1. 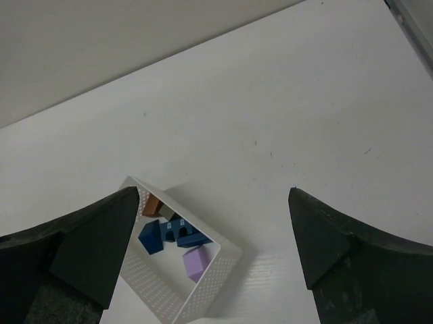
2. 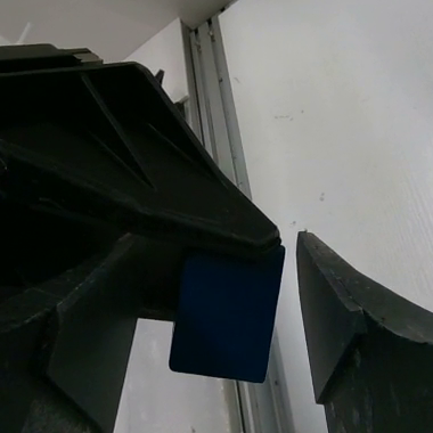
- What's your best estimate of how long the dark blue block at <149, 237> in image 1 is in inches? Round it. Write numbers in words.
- two inches
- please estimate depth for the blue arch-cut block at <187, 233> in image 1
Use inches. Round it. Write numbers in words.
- seventeen inches
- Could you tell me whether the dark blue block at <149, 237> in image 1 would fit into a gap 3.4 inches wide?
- yes
